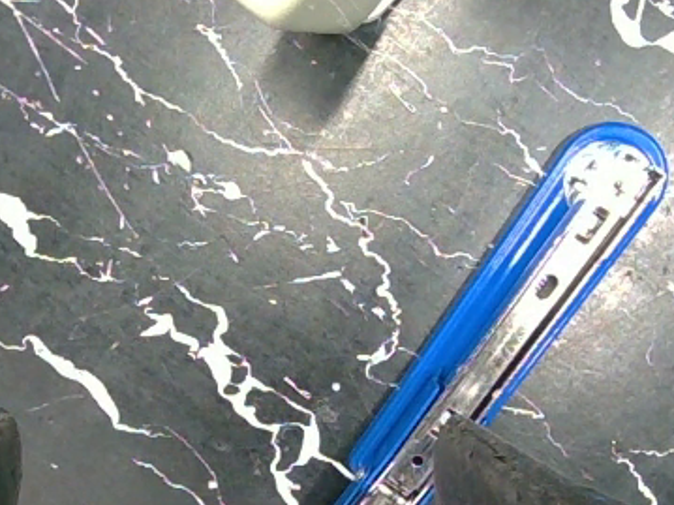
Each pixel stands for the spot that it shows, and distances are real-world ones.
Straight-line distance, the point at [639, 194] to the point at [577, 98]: 5 centimetres.
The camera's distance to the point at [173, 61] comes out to 30 centimetres.
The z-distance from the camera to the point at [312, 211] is 30 centimetres.
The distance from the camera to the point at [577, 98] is 29 centimetres.
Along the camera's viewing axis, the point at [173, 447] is 30 centimetres out.
